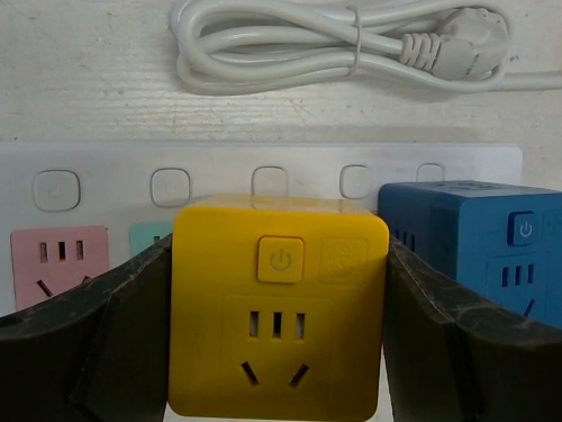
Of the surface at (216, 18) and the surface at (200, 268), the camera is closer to the surface at (200, 268).
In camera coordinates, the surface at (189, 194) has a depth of 7.3 in.
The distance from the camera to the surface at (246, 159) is 7.5 in.
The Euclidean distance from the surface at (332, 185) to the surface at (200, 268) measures 3.9 in.
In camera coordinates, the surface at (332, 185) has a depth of 8.0 in.
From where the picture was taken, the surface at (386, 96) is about 9.3 in away.
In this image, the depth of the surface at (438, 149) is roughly 8.5 in.
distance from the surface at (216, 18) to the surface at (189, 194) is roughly 2.8 in
